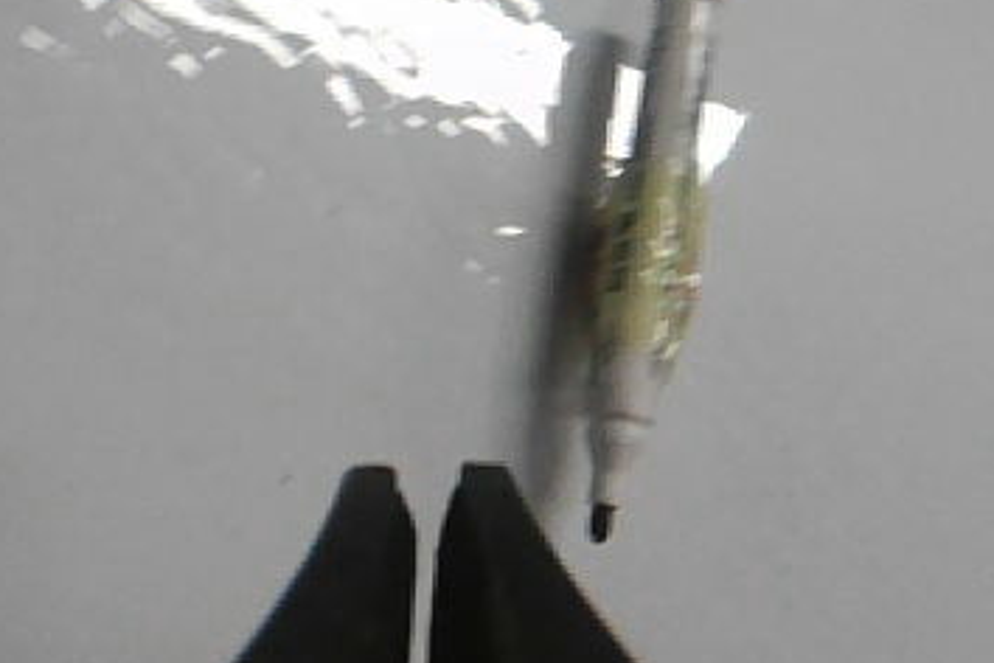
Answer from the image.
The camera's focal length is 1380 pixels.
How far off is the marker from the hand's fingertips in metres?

0.202

